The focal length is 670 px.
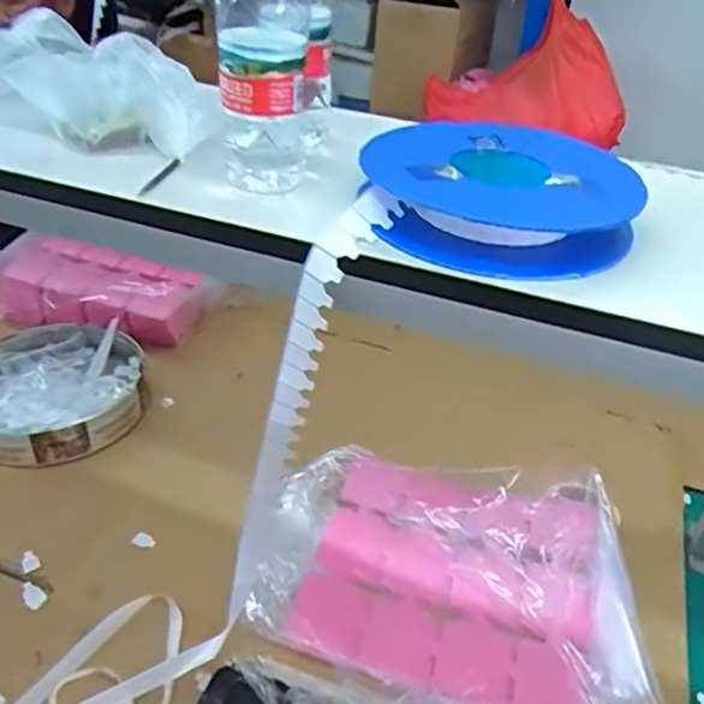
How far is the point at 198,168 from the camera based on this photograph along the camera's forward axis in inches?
20.71

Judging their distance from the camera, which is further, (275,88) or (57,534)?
(57,534)

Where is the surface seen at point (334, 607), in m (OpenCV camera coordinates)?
(-0.020, 0.287, 0.753)

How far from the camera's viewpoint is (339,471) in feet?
2.960

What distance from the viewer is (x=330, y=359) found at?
1.204m

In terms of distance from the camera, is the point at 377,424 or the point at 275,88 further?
the point at 377,424

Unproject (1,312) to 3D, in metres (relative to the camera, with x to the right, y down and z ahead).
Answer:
(-0.637, -0.071, 1.221)

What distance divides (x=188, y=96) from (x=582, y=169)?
12.03 inches

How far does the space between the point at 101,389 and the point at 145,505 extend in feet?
0.748

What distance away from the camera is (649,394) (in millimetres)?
1049

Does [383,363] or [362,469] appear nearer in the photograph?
[362,469]

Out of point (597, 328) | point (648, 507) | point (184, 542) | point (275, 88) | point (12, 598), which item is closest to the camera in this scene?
point (597, 328)

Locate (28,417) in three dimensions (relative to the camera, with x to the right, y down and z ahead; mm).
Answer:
(-478, 97, 991)

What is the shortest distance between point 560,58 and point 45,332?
171.3 centimetres

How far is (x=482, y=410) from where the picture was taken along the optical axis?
1.198 metres

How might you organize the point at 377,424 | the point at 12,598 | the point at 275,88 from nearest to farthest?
the point at 275,88, the point at 12,598, the point at 377,424

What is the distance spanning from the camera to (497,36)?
2.551 meters

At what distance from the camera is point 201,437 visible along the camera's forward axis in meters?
1.044

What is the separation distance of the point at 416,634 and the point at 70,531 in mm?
437

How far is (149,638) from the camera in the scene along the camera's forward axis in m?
0.732

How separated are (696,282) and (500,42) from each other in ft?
7.390

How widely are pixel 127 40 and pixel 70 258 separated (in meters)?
0.751

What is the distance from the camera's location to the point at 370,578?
794 millimetres
